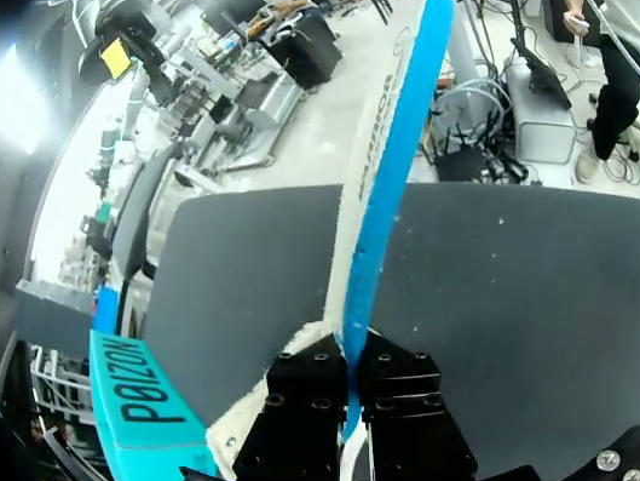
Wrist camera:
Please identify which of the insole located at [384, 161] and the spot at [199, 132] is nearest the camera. the insole located at [384, 161]
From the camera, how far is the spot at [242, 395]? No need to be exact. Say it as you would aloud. twenty-six centimetres
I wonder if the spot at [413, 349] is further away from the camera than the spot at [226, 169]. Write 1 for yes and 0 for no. 0
